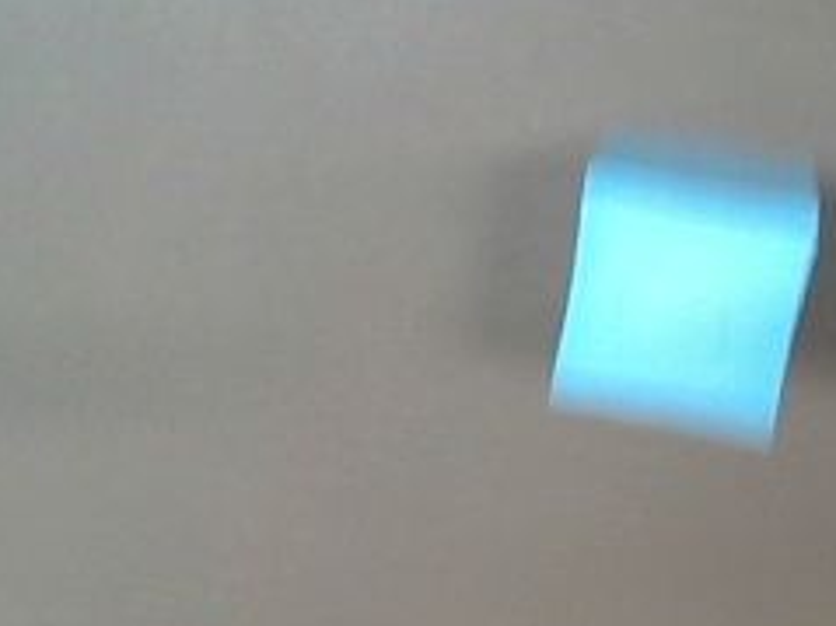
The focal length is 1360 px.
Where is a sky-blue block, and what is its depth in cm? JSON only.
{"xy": [697, 232], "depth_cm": 35.1}
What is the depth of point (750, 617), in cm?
44.5
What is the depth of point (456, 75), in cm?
39.3
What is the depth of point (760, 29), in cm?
37.7
